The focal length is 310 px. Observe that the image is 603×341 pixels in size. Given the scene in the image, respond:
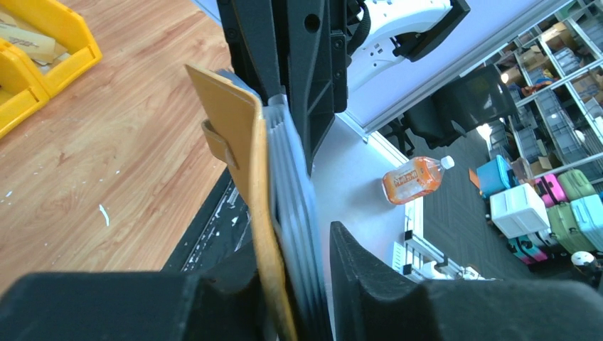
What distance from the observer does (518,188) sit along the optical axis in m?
3.236

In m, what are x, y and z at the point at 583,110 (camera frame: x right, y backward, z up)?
(3.518, -3.860, 0.805)

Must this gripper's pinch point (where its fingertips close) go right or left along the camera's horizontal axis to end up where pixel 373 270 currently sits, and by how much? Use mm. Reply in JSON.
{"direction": "right", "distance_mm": 17}

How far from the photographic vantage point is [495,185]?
350.5cm

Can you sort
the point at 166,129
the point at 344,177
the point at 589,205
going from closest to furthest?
the point at 166,129
the point at 344,177
the point at 589,205

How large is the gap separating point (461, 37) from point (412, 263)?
0.587 m

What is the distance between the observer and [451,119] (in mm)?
2415

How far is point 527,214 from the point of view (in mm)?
3047

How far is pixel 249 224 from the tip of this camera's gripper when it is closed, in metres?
0.450

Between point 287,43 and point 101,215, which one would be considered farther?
point 101,215

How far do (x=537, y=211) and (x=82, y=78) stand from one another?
3.715m

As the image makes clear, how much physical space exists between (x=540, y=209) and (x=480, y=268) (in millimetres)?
977

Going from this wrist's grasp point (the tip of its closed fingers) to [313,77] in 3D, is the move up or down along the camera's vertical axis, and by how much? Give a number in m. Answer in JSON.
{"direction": "up", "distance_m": 0.074}

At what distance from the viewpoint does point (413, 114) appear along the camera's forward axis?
2.311 meters

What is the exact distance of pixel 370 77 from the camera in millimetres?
535

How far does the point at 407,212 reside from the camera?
939 mm

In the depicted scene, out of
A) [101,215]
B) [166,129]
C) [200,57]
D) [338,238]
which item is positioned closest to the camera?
[338,238]

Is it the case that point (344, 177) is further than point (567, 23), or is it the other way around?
point (567, 23)

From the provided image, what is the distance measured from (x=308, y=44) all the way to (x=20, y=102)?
1.488ft

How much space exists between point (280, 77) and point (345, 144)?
753 mm

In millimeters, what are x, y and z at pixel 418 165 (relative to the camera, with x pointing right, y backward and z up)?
(299, -821, 23)

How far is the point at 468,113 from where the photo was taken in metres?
2.351

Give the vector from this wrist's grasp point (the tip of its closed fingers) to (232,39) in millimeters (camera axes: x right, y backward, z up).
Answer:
(-41, -24, 95)

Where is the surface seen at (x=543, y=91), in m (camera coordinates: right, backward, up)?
(3.421, -4.384, 1.182)

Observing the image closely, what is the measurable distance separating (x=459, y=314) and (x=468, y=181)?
3.958 meters

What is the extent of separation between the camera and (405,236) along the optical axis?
87.0 centimetres

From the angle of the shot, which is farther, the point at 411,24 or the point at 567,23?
the point at 567,23
